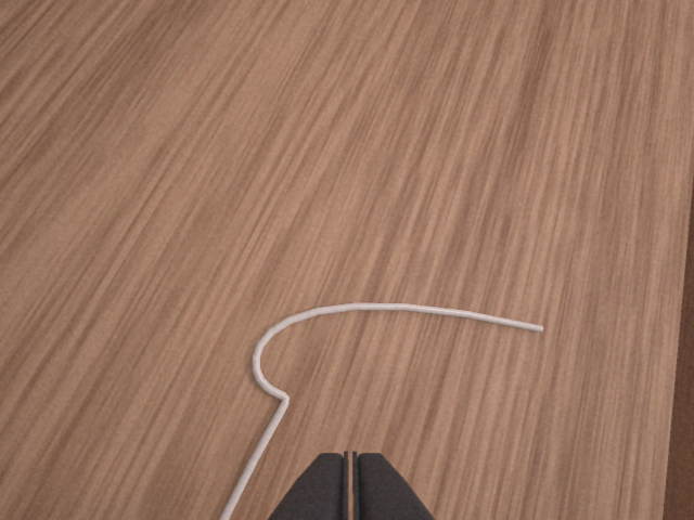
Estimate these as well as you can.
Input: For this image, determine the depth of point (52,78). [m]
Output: 0.236 meters
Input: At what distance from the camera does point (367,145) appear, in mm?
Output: 271 millimeters
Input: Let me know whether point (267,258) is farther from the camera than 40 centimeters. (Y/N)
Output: N
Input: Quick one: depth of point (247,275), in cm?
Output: 23.0 centimeters
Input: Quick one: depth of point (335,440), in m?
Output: 0.217 meters
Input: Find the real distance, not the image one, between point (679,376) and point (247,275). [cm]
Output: 149.5 centimeters
